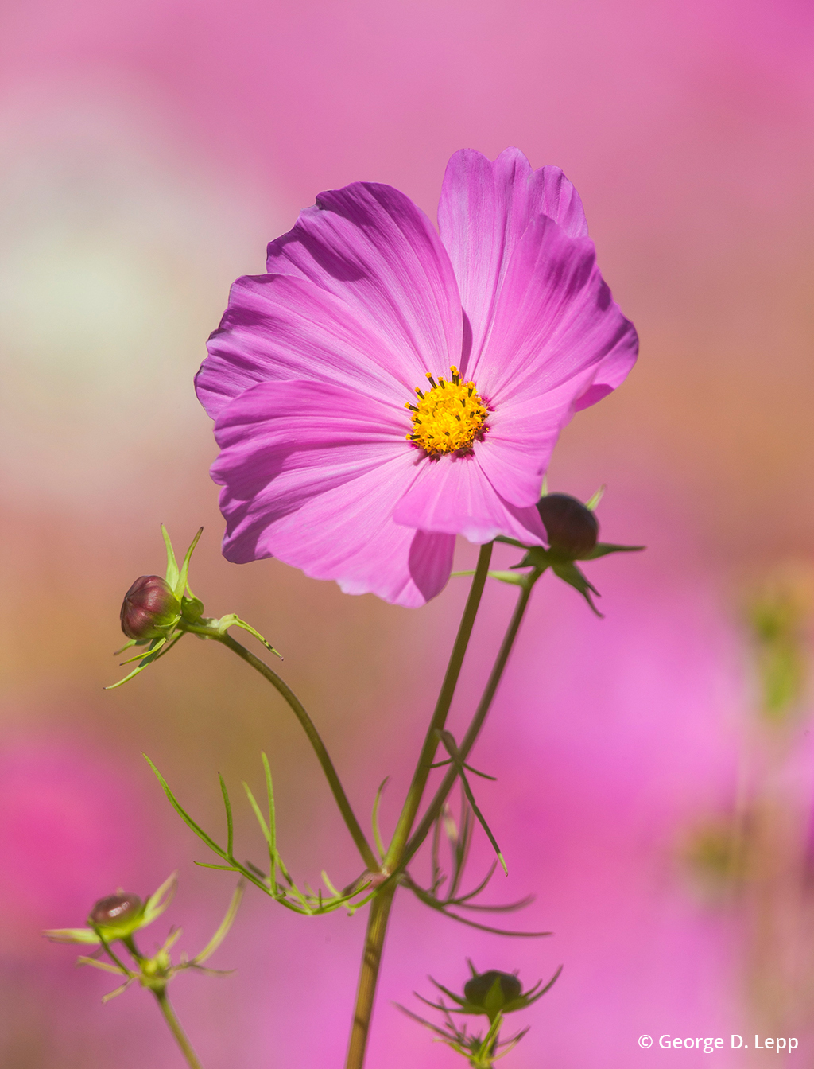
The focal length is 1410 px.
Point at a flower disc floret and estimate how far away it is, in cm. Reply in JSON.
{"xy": [447, 416], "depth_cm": 21.7}
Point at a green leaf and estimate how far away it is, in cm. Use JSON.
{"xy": [470, 795], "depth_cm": 19.7}
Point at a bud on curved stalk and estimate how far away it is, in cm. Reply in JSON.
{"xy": [170, 614], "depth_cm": 20.3}
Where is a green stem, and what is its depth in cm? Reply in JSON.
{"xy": [440, 712], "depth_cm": 19.7}
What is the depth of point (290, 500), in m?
0.211
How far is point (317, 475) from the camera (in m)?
0.215
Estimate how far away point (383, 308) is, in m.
0.226
